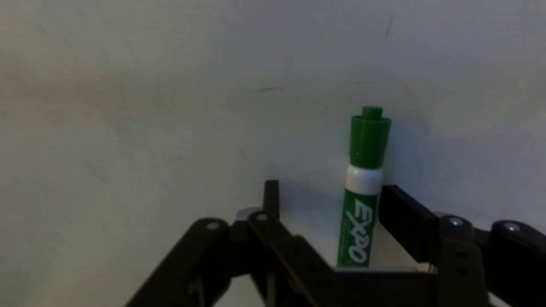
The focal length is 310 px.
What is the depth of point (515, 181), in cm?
16.1
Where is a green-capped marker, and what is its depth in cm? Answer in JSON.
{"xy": [363, 183], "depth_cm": 14.7}
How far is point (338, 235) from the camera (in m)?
0.174
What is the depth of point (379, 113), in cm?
14.3
